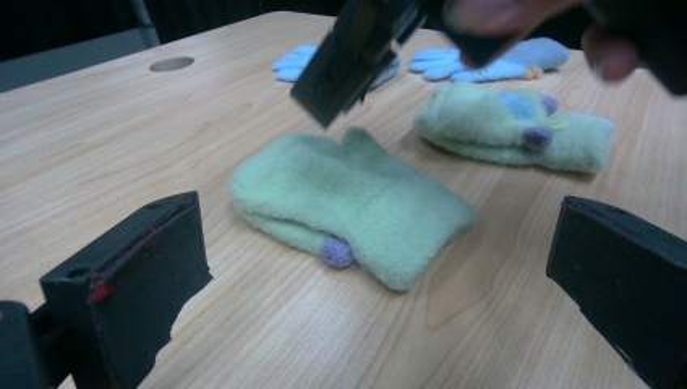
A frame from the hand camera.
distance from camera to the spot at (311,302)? 149 mm
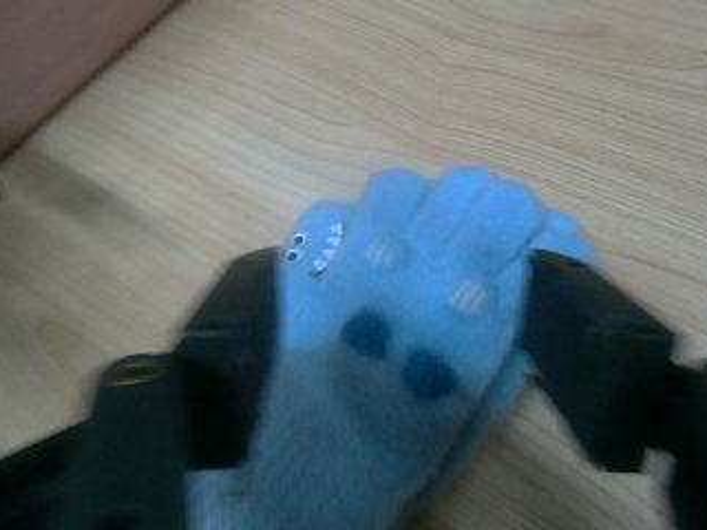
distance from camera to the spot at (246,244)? 177 mm
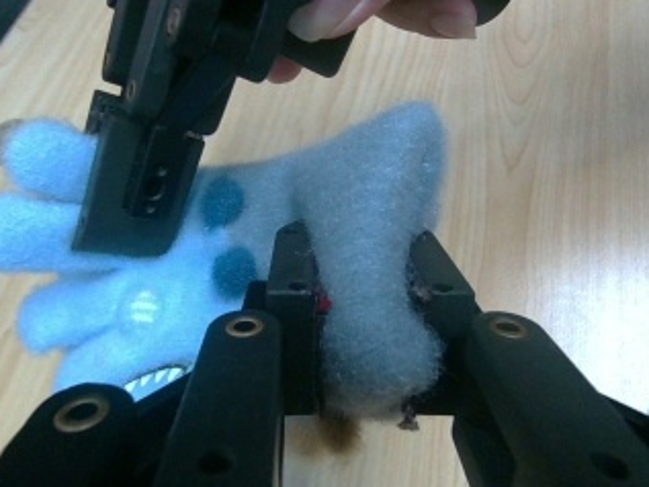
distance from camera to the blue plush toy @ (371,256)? 83 mm
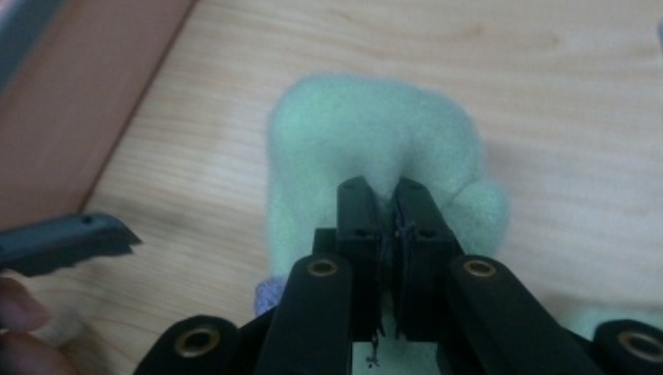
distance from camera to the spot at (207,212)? 213 mm
